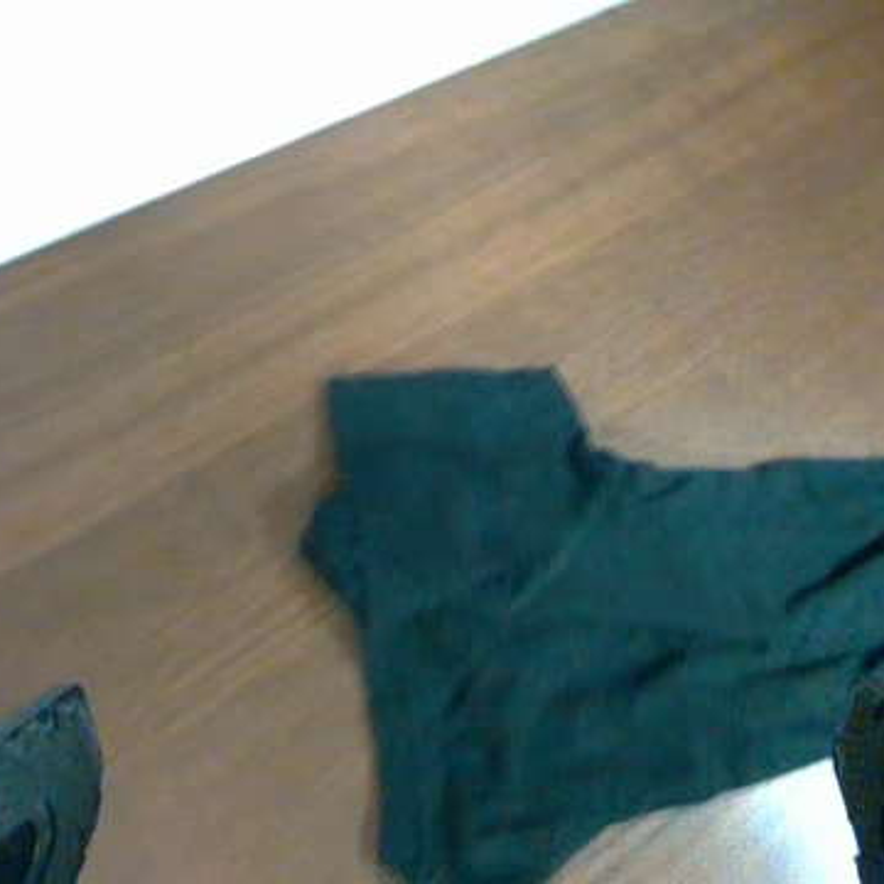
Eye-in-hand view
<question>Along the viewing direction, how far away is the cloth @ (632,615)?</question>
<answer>40.6 cm</answer>
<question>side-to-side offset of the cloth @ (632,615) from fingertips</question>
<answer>right by 8.0 cm</answer>
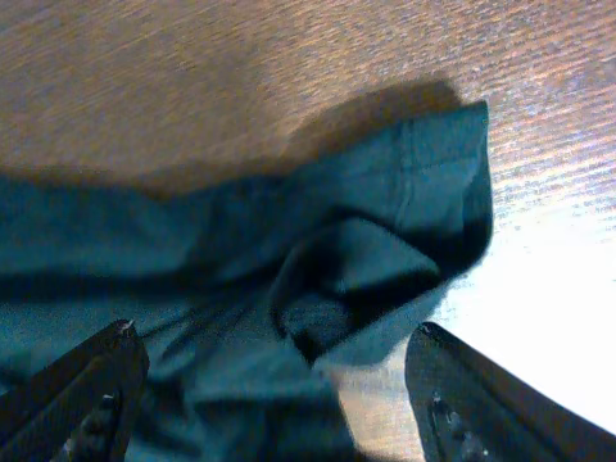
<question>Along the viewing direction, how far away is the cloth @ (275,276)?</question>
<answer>15.0 cm</answer>
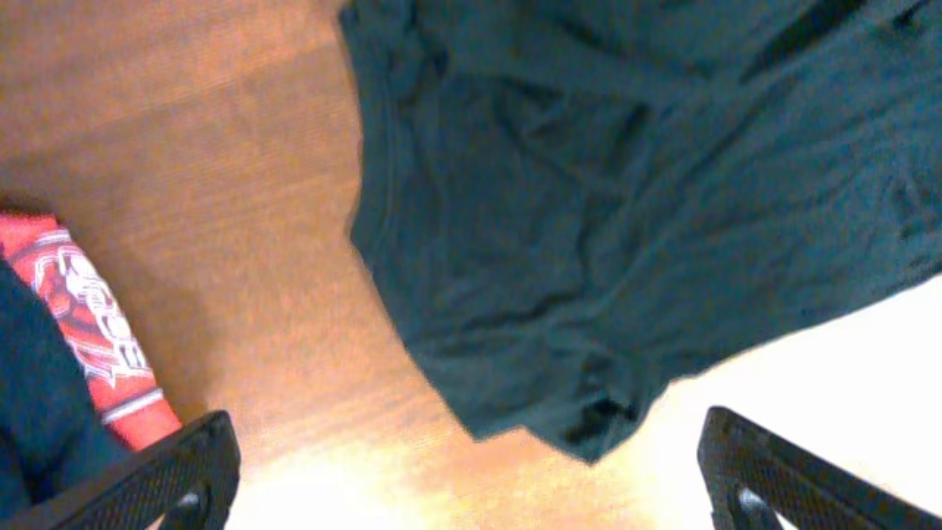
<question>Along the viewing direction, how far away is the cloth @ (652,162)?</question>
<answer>33.0 cm</answer>
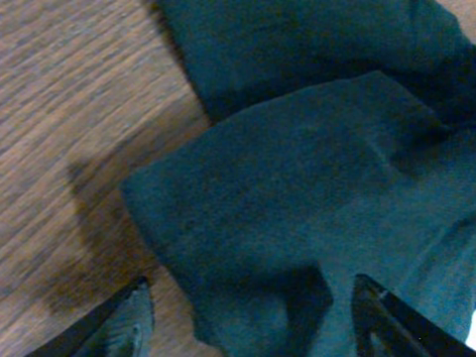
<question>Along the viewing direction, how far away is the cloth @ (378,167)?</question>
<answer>10.6 cm</answer>
